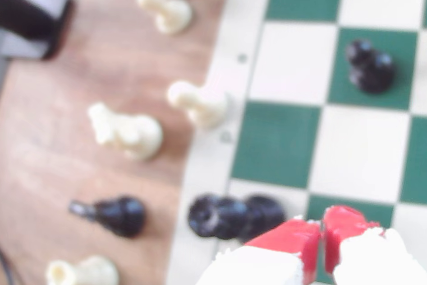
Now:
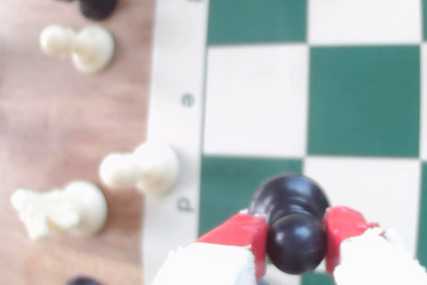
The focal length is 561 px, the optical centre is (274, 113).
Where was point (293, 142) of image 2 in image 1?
[317, 94]
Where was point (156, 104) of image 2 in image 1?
[218, 60]
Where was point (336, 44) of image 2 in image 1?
[358, 27]
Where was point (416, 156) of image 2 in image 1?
[408, 110]
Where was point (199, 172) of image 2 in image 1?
[242, 112]
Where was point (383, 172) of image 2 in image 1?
[382, 120]
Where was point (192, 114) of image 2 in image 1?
[244, 69]
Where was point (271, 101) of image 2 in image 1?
[305, 63]
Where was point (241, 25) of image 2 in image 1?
[291, 8]
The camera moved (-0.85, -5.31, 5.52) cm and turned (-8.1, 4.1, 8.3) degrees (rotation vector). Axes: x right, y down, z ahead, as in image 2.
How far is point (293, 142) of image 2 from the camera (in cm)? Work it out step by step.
Same point in image 1: (317, 94)
Lens distortion: small
With the camera's turn undone = (317, 94) rotated by (8.1, -4.1, -8.3) degrees = (268, 11)
Shift in y = 11 − 142 = -131 px
Pixels from centre = 11 − 113 = -102 px
Depth = (focal length × move down − pixels from centre × move ahead) ÷ shift = (561 × (-5.31) − (-102) × 5.52) ÷ (-131) = (-2978.91 − (-563.04)) ÷ (-131) = -2415.87 ÷ (-131) = 18.4 cm
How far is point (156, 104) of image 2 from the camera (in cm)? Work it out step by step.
Same point in image 1: (218, 60)
Lens distortion: small
With the camera's turn undone = (218, 60) rotated by (8.1, -4.1, -8.3) degrees = (162, -10)
Shift in y = -10 − 104 = -114 px
Pixels from centre = -10 − 113 = -123 px
Depth = (focal length × move down − pixels from centre × move ahead) ÷ shift = (561 × (-5.31) − (-123) × 5.52) ÷ (-114) = (-2978.91 − (-678.96)) ÷ (-114) = -2299.95 ÷ (-114) = 20.2 cm
